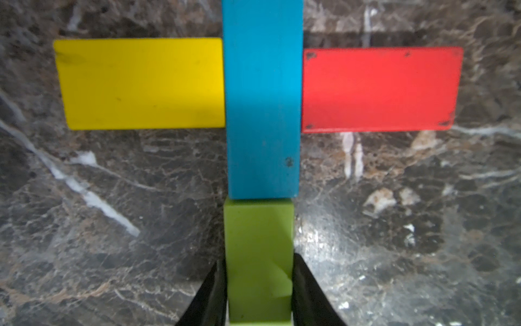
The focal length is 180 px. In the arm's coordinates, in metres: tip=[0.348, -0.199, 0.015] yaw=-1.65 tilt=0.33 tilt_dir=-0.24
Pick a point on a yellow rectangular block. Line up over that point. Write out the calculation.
Yellow rectangular block: at (141, 84)
Spot straight below the gripper: (256, 261)
Gap right in the picture: about -0.042 m
Gap up in the picture: about 0.079 m
Picture right, in the arm's axes = (cos(yaw), sin(yaw)) = (cos(-1.65), sin(-1.65)) = (-0.079, -0.997)
Picture up, in the arm's axes = (-sin(yaw), cos(yaw)) = (0.997, -0.079)
Move = gap right * picture right + gap up * picture up = -0.042 * (-0.079, -0.997) + 0.079 * (0.997, -0.079) = (0.082, 0.036) m
Target = tip + move = (0.348, -0.199) + (0.082, 0.036) = (0.430, -0.163) m
Length of the move = sqrt(0.082^2 + 0.036^2) = 0.090 m
Lined up already (within 0.02 m)? 0.090 >= 0.02, so no
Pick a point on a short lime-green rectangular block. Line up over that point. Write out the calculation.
Short lime-green rectangular block: at (258, 248)
Spot straight below the gripper: (256, 261)
Gap right in the picture: about 0.001 m
Gap up in the picture: about 0.016 m
Picture right, in the arm's axes = (cos(yaw), sin(yaw)) = (cos(-1.65), sin(-1.65)) = (-0.079, -0.997)
Picture up, in the arm's axes = (-sin(yaw), cos(yaw)) = (0.997, -0.079)
Move = gap right * picture right + gap up * picture up = 0.001 * (-0.079, -0.997) + 0.016 * (0.997, -0.079) = (0.016, -0.002) m
Target = tip + move = (0.348, -0.199) + (0.016, -0.002) = (0.364, -0.201) m
Length of the move = sqrt(0.016^2 + (-0.002)^2) = 0.016 m
Lined up already (within 0.02 m)? 0.016 < 0.02, so yes
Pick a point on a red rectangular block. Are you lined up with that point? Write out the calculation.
Red rectangular block: at (378, 90)
Spot straight below the gripper: (256, 261)
Gap right in the picture: about 0.046 m
Gap up in the picture: about 0.077 m
Picture right, in the arm's axes = (cos(yaw), sin(yaw)) = (cos(-1.65), sin(-1.65)) = (-0.079, -0.997)
Picture up, in the arm's axes = (-sin(yaw), cos(yaw)) = (0.997, -0.079)
Move = gap right * picture right + gap up * picture up = 0.046 * (-0.079, -0.997) + 0.077 * (0.997, -0.079) = (0.073, -0.052) m
Target = tip + move = (0.348, -0.199) + (0.073, -0.052) = (0.421, -0.251) m
Length of the move = sqrt(0.073^2 + (-0.052)^2) = 0.090 m
Lined up (within 0.02 m)? 0.090 >= 0.02, so no
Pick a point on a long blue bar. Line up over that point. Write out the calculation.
Long blue bar: at (262, 98)
Spot straight below the gripper: (256, 261)
Gap right in the picture: about 0.002 m
Gap up in the picture: about 0.074 m
Picture right, in the arm's axes = (cos(yaw), sin(yaw)) = (cos(-1.65), sin(-1.65)) = (-0.079, -0.997)
Picture up, in the arm's axes = (-sin(yaw), cos(yaw)) = (0.997, -0.079)
Move = gap right * picture right + gap up * picture up = 0.002 * (-0.079, -0.997) + 0.074 * (0.997, -0.079) = (0.074, -0.008) m
Target = tip + move = (0.348, -0.199) + (0.074, -0.008) = (0.422, -0.207) m
Length of the move = sqrt(0.074^2 + (-0.008)^2) = 0.074 m
Lined up already (within 0.02 m)? 0.074 >= 0.02, so no
